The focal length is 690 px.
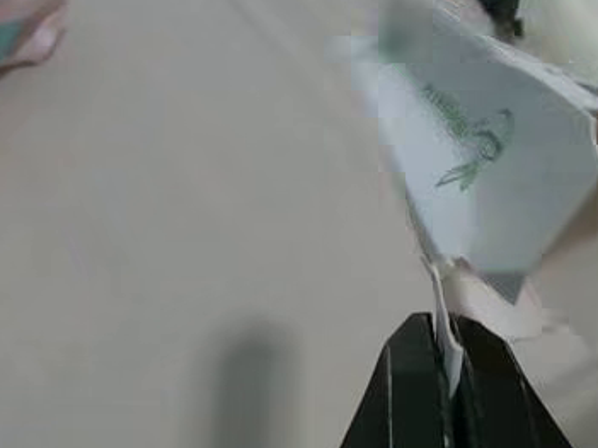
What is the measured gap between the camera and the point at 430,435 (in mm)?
75

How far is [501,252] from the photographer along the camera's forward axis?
103mm

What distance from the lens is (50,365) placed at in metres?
0.407

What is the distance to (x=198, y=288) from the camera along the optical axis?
0.432 m

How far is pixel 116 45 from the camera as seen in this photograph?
22.57 inches

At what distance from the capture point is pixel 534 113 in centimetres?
11.4

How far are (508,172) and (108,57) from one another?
0.501 meters

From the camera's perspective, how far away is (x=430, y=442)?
0.244 ft

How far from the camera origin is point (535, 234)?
10.0 cm

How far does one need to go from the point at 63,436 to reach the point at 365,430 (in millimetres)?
346

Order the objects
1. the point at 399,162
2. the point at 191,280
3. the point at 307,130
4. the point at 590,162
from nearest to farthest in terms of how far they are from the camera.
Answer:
the point at 590,162, the point at 399,162, the point at 191,280, the point at 307,130

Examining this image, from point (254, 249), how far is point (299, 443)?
0.129m

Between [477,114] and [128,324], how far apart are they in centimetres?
33.1

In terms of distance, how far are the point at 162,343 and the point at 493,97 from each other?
323mm

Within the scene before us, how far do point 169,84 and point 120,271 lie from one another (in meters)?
0.172

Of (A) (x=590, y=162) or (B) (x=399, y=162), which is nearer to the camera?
(A) (x=590, y=162)

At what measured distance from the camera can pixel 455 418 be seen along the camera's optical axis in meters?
0.079

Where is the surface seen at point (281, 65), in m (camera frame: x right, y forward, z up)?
(-0.012, 0.562, 0.126)

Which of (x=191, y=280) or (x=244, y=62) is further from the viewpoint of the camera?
(x=244, y=62)

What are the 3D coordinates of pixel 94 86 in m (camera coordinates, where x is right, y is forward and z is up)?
(-0.152, 0.541, 0.103)

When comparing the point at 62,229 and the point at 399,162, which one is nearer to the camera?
the point at 399,162

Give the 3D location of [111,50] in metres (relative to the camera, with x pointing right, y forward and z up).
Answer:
(-0.146, 0.570, 0.137)

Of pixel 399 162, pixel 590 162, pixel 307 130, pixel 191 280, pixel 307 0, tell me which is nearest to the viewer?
pixel 590 162
